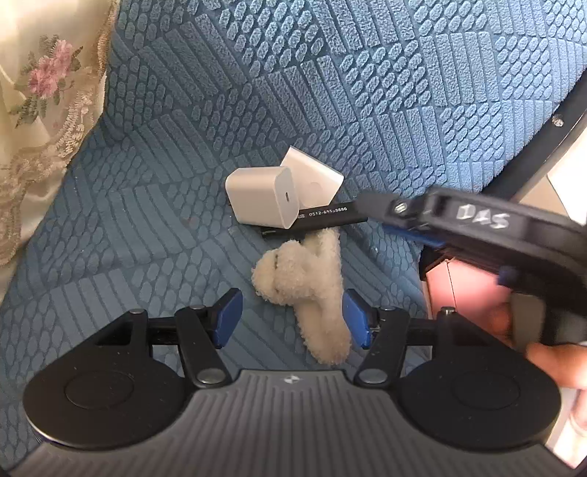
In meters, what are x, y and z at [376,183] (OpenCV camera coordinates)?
(0.082, -0.047, 0.260)

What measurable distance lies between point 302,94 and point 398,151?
0.100 metres

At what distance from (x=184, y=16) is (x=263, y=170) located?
5.30 inches

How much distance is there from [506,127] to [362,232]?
0.180 metres

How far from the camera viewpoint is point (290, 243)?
7.61 inches

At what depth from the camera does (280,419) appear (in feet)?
0.154

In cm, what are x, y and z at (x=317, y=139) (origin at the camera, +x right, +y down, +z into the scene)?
(2.1, -7.9, 23.1)

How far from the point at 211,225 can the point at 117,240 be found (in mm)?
77

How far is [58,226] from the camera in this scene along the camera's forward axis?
5.82 inches

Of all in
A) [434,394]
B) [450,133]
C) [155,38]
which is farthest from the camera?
[450,133]

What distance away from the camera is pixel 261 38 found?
15.8cm

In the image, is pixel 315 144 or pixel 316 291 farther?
pixel 315 144

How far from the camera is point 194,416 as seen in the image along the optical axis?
45 mm

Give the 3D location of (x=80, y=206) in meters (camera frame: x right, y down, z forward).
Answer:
(-0.164, -0.019, 0.164)

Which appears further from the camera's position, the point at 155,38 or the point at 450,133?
the point at 450,133

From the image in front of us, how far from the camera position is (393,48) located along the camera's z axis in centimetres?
15.6

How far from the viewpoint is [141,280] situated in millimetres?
166

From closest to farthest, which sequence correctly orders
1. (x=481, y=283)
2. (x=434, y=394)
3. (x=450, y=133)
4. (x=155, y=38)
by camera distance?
1. (x=434, y=394)
2. (x=155, y=38)
3. (x=450, y=133)
4. (x=481, y=283)

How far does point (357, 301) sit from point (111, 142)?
0.237 metres

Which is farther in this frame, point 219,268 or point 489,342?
point 219,268

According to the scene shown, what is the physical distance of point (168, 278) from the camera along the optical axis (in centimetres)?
17.6

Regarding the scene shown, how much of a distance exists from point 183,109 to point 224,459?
0.231 metres

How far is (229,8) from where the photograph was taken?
0.139 m
